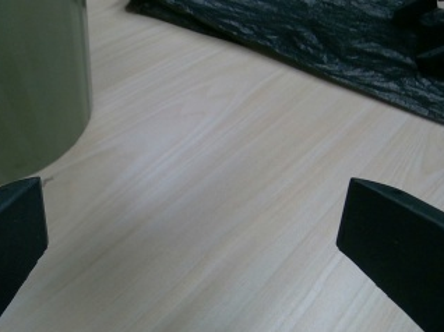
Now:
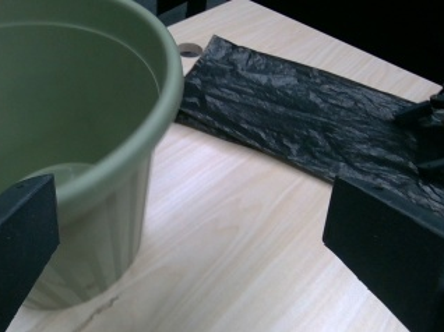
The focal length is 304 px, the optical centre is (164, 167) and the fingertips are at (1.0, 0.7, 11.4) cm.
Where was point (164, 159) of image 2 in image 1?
[120, 49]
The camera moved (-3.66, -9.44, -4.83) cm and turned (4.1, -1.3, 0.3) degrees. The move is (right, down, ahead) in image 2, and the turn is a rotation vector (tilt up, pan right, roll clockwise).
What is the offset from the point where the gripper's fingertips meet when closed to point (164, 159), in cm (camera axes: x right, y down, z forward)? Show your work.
Match in image 1: (120, 49)
Lens distortion: small
Corrected for the turn = (120, 49) rotated by (-4.1, 1.3, -0.3) degrees = (127, 74)
Disparity in y = 74 - 159 = -85 px
Pixels from centre = 74 - 167 = -93 px
Depth = (focal length * move down - pixels from centre * move ahead) / disparity = (304 * (-9.44) - (-93) * (-4.83)) / (-85) = (-2869.76 - 449.19) / (-85) = -3318.95 / (-85) = 39.0 cm
Right of the camera = (x - centre x) * depth / focal length = (164 - 164) * 39.0 / 304 = 0.0 cm
Down from the camera = (y - centre y) * depth / focal length = (159 - 167) * 39.0 / 304 = -1.0 cm
Offset = (right, down, depth) - fingertips = (0.0, -1.0, 39.0) - (1.0, 0.7, 11.4) = (-1.0, -1.7, 27.6) cm
Between the fingers? no
